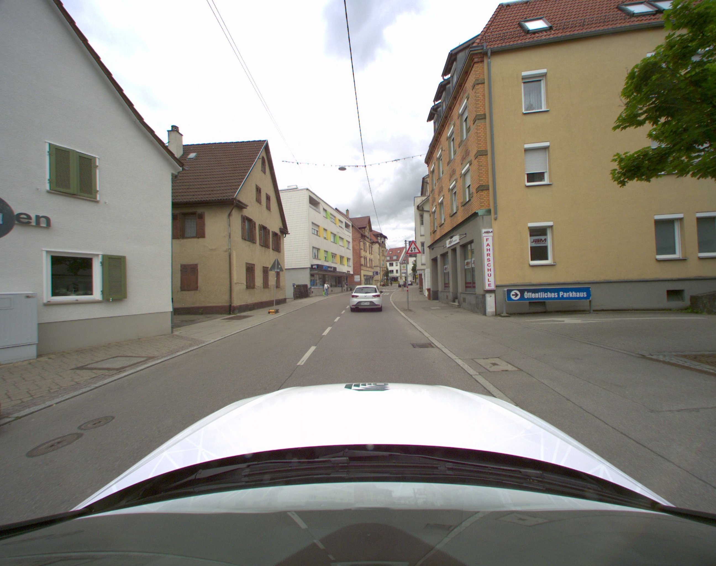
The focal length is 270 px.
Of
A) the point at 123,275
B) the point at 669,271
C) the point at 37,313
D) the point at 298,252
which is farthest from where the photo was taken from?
the point at 298,252

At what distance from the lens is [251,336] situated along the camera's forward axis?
8.24 metres

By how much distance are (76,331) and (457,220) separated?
49.7 ft

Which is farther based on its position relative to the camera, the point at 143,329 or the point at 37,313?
the point at 143,329

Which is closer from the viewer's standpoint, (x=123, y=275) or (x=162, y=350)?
(x=162, y=350)

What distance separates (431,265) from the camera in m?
20.8

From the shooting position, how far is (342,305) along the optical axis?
19.1 m

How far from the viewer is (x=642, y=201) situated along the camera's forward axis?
34.1 ft

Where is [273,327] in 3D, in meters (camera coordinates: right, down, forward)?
(-3.29, 1.68, 9.85)

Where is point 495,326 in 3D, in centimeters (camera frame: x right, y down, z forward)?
(417, 139, 847)

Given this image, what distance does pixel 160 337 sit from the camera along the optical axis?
26.2 feet

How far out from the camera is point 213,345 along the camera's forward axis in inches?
283

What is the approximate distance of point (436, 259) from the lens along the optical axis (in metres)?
20.6

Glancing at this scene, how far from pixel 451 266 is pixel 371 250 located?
50.4m

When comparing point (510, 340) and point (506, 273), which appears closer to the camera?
point (510, 340)

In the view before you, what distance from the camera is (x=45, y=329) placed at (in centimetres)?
606

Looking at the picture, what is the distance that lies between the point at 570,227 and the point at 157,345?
48.2ft

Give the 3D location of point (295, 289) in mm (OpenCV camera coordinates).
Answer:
(-6886, 850, 27556)

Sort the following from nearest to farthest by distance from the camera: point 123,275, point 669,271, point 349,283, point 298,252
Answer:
point 123,275 → point 669,271 → point 298,252 → point 349,283

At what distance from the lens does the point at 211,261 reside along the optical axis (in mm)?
13985

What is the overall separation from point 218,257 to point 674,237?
65.5 feet

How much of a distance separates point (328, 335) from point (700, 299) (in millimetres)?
12954

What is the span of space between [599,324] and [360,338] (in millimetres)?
6871
